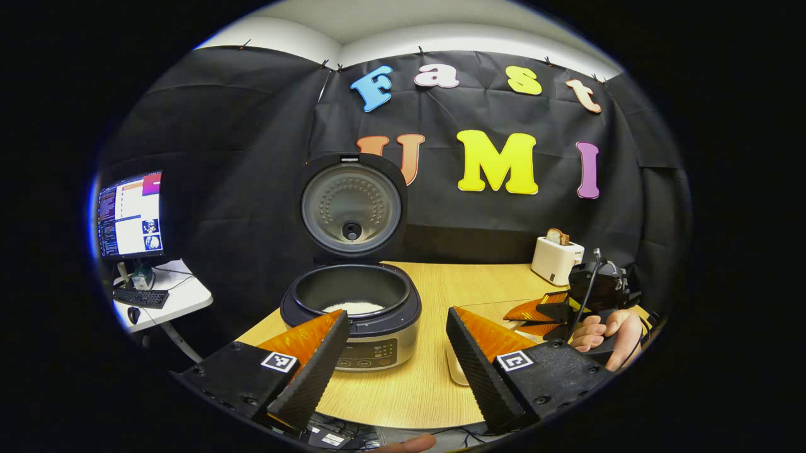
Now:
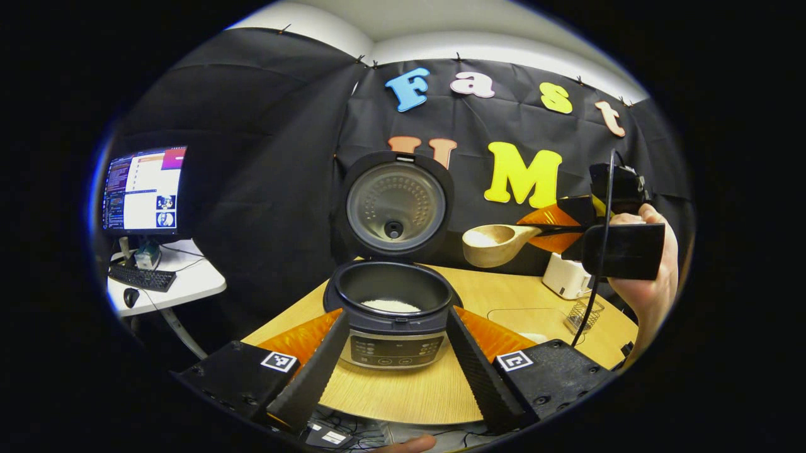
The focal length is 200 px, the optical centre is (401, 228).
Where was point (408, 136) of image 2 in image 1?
[376, 135]
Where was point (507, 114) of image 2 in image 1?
[474, 102]
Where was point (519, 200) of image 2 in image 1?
[494, 187]
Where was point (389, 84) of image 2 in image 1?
[354, 86]
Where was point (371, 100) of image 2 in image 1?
[337, 104]
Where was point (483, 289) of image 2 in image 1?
[466, 283]
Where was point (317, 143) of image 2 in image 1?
[287, 152]
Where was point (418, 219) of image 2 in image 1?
[376, 218]
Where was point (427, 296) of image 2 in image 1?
[388, 295]
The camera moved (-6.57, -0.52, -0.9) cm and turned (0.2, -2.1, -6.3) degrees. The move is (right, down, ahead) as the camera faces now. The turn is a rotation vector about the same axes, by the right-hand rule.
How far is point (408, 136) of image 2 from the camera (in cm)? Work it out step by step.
In image 1: (376, 135)
Lens distortion: too large to triangulate
Depth ≈ 82.3 cm
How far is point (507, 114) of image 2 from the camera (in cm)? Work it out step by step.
In image 1: (474, 102)
Lens distortion: too large to triangulate
Depth ≈ 64.6 cm
